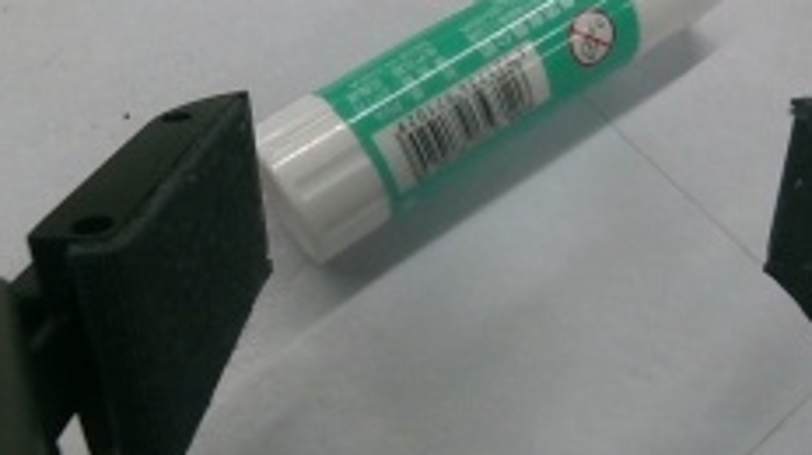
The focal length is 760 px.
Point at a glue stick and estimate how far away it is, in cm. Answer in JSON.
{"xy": [362, 145], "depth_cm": 12.1}
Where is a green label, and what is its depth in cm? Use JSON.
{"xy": [512, 54], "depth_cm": 13.0}
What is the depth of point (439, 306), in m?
0.13
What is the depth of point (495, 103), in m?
0.13
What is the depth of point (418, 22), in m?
0.17
